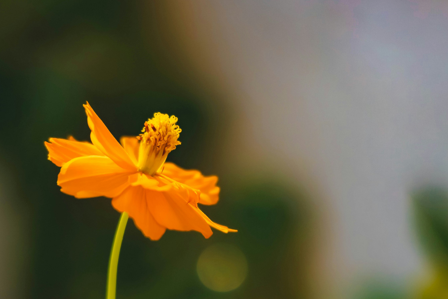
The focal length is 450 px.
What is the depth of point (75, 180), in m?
0.102
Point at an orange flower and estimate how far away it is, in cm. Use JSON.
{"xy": [136, 176], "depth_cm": 11.1}
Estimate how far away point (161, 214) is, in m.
0.107
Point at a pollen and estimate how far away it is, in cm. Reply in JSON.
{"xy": [157, 142], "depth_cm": 12.5}
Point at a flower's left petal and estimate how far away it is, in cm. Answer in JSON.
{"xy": [92, 177], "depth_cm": 10.5}
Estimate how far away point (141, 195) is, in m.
0.109
